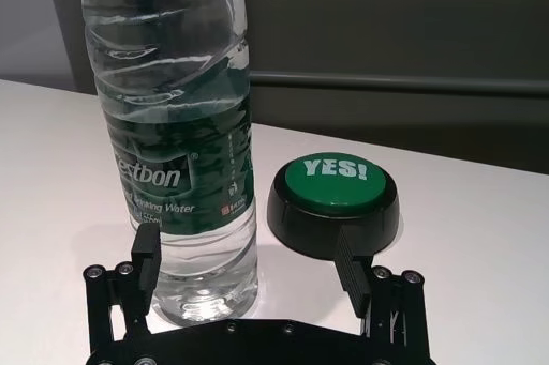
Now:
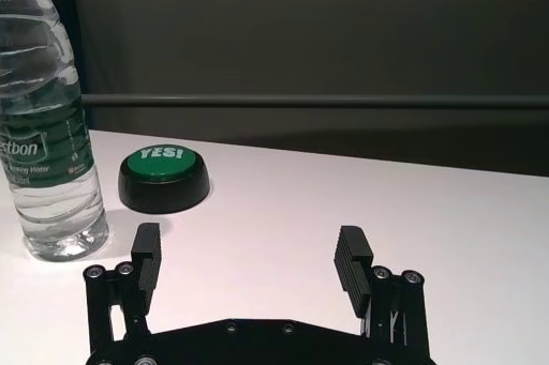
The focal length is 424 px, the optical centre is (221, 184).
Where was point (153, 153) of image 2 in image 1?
[324, 169]
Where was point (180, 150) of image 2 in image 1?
[363, 166]
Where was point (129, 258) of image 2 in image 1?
hidden
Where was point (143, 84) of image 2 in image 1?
[270, 58]
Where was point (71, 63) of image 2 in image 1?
[243, 36]
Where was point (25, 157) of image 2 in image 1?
[159, 189]
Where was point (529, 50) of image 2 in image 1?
out of view
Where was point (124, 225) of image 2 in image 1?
[277, 271]
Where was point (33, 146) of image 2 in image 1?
[174, 173]
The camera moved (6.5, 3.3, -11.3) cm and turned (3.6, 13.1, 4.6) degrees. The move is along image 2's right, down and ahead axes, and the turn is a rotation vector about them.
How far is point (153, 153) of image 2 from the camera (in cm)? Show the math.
Same point in image 1: (324, 169)
Lens distortion: small
Without the rotation = (324, 169) rotated by (-3.6, -13.1, -4.6) degrees = (225, 192)
Shift in x = 225 − 153 = 72 px
Pixels from centre = 225 − 221 = 4 px
Depth = (focal length × move right − pixels from centre × move ahead) / shift = (424 × 6.5 − 4 × (-11.3)) / 72 = (2756 − (-45.2)) / 72 = 2801.2 / 72 = 38.9 cm
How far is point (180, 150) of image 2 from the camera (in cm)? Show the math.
Same point in image 1: (363, 166)
Lens distortion: small
Without the rotation = (363, 166) rotated by (-3.6, -13.1, -4.6) degrees = (260, 186)
Shift in x = 260 − 180 = 80 px
Pixels from centre = 260 − 221 = 39 px
Depth = (focal length × move right − pixels from centre × move ahead) / shift = (424 × 6.5 − 39 × (-11.3)) / 80 = (2756 − (-440.7)) / 80 = 3196.7 / 80 = 40.0 cm
